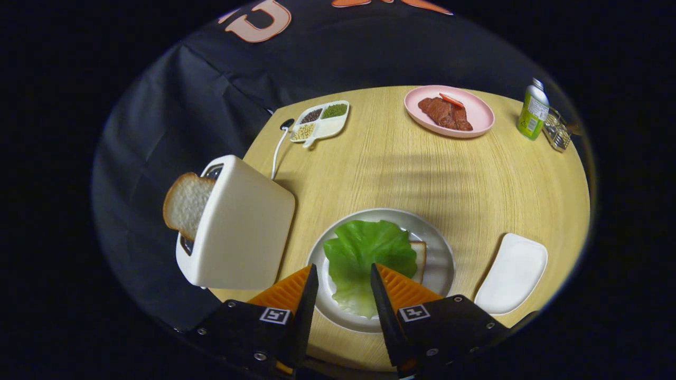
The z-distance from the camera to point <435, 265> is 18.3 cm.
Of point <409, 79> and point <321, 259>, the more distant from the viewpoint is point <409, 79>.
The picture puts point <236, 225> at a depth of 19.6 cm.
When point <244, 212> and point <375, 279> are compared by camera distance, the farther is point <244, 212>.
